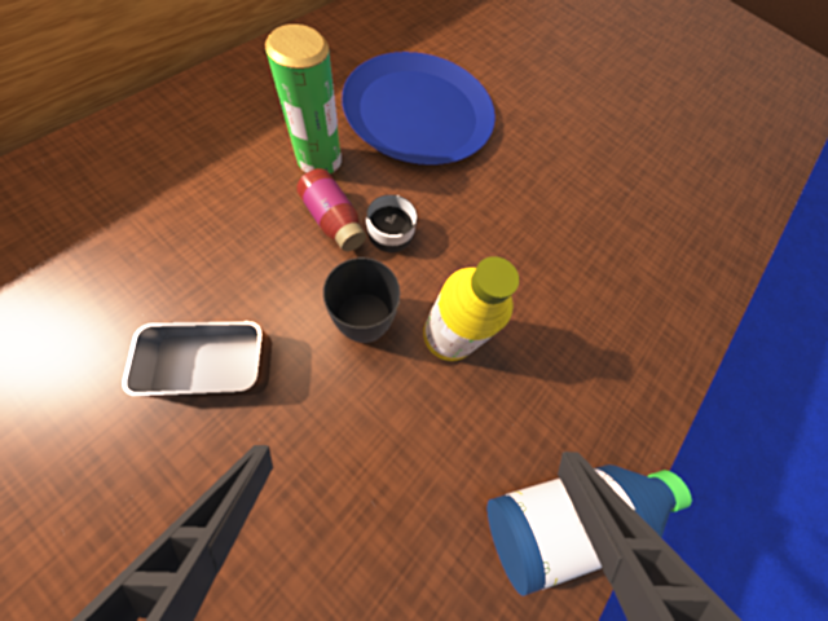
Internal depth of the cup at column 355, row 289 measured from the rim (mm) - 67 millimetres
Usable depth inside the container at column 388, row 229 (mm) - 32 millimetres
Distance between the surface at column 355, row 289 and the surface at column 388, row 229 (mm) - 91 millimetres
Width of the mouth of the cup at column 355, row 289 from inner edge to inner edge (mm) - 63 millimetres
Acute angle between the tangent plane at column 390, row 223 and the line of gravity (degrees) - 90°
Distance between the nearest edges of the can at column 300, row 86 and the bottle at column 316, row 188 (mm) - 20 millimetres
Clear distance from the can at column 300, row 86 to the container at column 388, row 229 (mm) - 80 millimetres
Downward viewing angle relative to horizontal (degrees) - 69°
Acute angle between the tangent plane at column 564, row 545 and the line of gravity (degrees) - 89°
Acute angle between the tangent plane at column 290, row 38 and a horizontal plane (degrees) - 0°
